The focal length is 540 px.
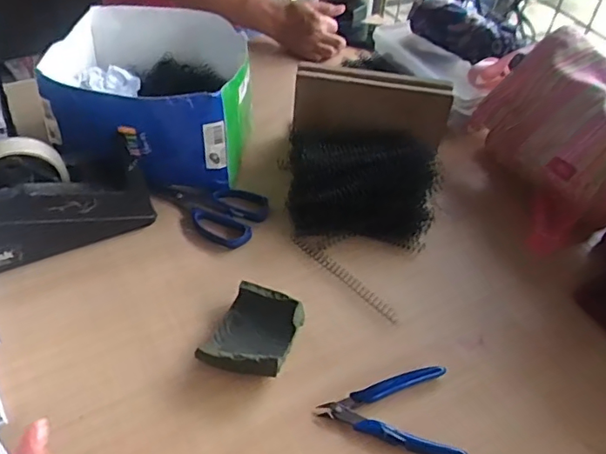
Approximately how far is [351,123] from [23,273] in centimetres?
44.4

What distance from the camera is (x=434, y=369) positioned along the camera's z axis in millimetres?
521

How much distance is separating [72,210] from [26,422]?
0.21 m

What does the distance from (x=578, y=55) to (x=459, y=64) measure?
246 mm

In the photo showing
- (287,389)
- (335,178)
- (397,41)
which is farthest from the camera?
(397,41)

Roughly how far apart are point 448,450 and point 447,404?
0.05m

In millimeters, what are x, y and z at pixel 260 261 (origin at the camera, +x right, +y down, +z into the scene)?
(-47, 39, 610)

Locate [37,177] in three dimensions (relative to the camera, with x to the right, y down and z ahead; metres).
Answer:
(-0.271, -0.050, 0.555)

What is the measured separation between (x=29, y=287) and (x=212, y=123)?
0.26 m

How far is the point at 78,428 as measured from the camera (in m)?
0.46

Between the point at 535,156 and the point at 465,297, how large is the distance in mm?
218

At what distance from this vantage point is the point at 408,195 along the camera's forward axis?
2.100 feet

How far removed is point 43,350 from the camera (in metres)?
0.51

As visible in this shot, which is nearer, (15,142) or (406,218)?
(15,142)

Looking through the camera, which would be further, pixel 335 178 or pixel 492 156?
pixel 492 156

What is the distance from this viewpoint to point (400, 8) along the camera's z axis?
3.509ft

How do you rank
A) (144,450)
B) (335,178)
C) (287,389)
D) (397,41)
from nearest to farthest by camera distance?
(144,450) → (287,389) → (335,178) → (397,41)

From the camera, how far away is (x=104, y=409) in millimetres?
476

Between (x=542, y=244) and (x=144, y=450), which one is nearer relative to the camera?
(x=144, y=450)

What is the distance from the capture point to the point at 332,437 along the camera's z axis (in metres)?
0.47

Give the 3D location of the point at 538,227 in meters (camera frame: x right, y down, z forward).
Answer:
(0.289, 0.001, 0.667)

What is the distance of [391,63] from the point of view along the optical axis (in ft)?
2.94

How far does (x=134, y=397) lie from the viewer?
48.3cm
